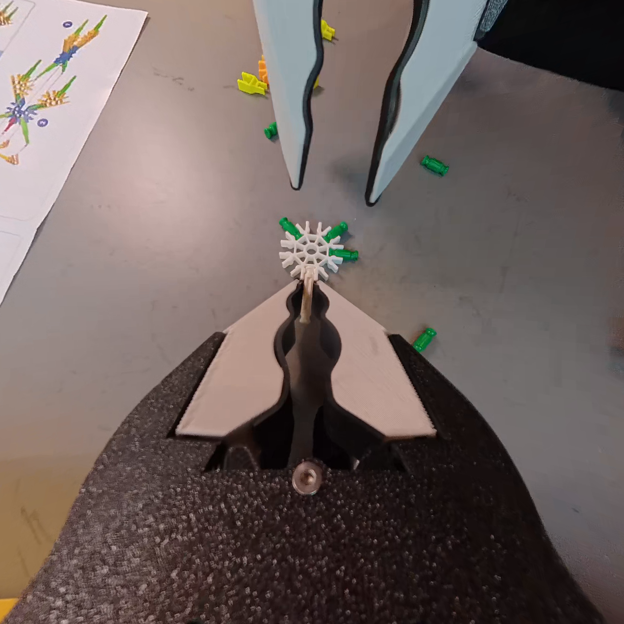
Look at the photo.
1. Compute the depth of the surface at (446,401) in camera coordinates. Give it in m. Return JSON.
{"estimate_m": 0.072}
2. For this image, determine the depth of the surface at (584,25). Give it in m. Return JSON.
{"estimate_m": 0.184}
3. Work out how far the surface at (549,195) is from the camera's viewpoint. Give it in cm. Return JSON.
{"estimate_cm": 17.6}
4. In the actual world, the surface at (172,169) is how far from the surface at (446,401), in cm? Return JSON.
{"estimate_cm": 20.1}
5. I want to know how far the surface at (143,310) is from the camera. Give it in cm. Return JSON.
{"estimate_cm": 14.9}
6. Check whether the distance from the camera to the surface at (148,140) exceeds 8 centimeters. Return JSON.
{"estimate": true}
